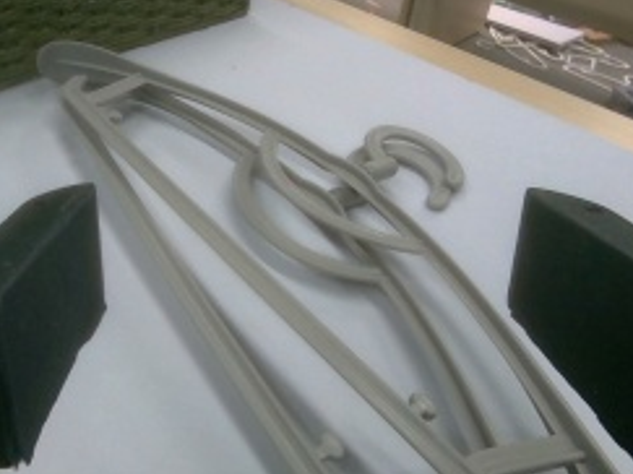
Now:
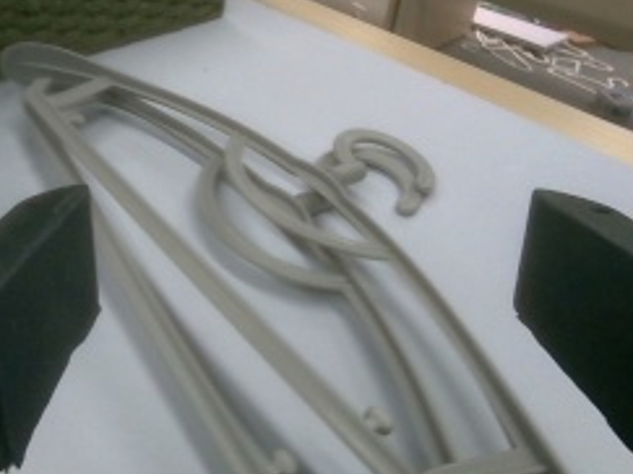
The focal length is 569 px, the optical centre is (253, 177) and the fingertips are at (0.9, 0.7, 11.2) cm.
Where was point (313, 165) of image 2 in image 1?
[345, 160]
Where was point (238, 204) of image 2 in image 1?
[273, 198]
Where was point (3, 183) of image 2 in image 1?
[42, 177]
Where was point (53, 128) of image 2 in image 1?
[91, 124]
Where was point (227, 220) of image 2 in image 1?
[263, 214]
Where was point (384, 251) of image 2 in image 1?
[417, 244]
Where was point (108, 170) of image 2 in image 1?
[148, 165]
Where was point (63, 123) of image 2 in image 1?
[102, 119]
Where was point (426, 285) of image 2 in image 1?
[460, 277]
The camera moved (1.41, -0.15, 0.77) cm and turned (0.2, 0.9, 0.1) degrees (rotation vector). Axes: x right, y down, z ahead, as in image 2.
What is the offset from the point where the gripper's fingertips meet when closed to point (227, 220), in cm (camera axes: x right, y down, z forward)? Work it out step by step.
Same point in image 1: (263, 214)
Lens distortion: small
With the camera's turn undone = (263, 214) rotated by (-0.2, -0.9, -0.1) degrees = (254, 216)
Disparity in x = 254 - 227 = 27 px
Pixels from centre = 254 - 253 = 1 px
Depth = (focal length * move right - pixels from centre * move ahead) / disparity = (569 * 1.41 - 1 * 0.77) / 27 = (802.29 - 0.77) / 27 = 801.52 / 27 = 29.7 cm
Right of the camera = (x - centre x) * depth / focal length = (227 - 253) * 29.7 / 569 = -1.4 cm
Down from the camera = (y - centre y) * depth / focal length = (220 - 177) * 29.7 / 569 = 2.2 cm
From the fingertips = (right, down, depth) - fingertips = (-1.4, 2.2, 29.7) - (0.9, 0.7, 11.2) = (-2.3, 1.5, 18.5) cm
Between the fingers? no
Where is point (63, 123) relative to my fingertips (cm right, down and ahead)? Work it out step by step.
Same point in image 1: (102, 119)
Lens distortion: small
With the camera's turn undone = (102, 119) rotated by (-0.2, -0.9, -0.1) degrees = (92, 121)
Disparity in x = 92 - 63 = 29 px
Pixels from centre = 92 - 253 = -161 px
Depth = (focal length * move right - pixels from centre * move ahead) / disparity = (569 * 1.41 - (-161) * 0.77) / 29 = (802.29 - (-123.97)) / 29 = 926.26 / 29 = 31.9 cm
Right of the camera = (x - centre x) * depth / focal length = (63 - 253) * 31.9 / 569 = -10.7 cm
Down from the camera = (y - centre y) * depth / focal length = (123 - 177) * 31.9 / 569 = -3.0 cm
From the fingertips = (right, down, depth) - fingertips = (-10.7, -3.0, 31.9) - (0.9, 0.7, 11.2) = (-11.6, -3.7, 20.7) cm
Between the fingers? no
